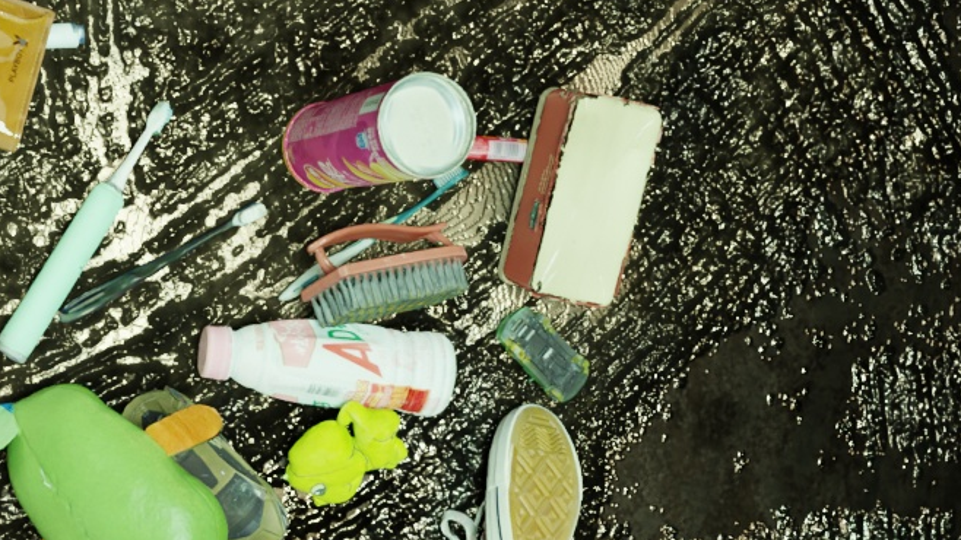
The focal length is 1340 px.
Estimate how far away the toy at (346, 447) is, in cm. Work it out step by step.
Opposite edges: (292, 488), (399, 415)
Real size parallel to the image plane ≈ 10.2 cm
Size in the image = √((399 − 292)² + (488 − 415)²) = 130 px
Distance from the camera = focal length × real size / size in the image = 1340 × 10.2 / 130 = 105.1 cm
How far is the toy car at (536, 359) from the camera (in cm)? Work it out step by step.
Opposite edges: (506, 315), (578, 392)
Real size parallel to the image plane ≈ 8.8 cm
Size in the image = √((578 − 506)² + (392 − 315)²) = 105 px
Distance from the camera = focal length × real size / size in the image = 1340 × 8.8 / 105 = 112.3 cm
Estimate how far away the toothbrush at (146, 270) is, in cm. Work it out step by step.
Opposite edges: (56, 319), (266, 207)
Real size parallel to the image plane ≈ 18.2 cm
Size in the image = √((266 − 56)² + (319 − 207)²) = 238 px
Distance from the camera = focal length × real size / size in the image = 1340 × 18.2 / 238 = 102.5 cm
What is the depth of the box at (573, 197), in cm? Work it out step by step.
Opposite edges: (606, 95), (552, 296)
Real size parallel to the image plane ≈ 16.9 cm
Size in the image = √((606 − 552)² + (296 − 95)²) = 208 px
Distance from the camera = focal length × real size / size in the image = 1340 × 16.9 / 208 = 108.9 cm
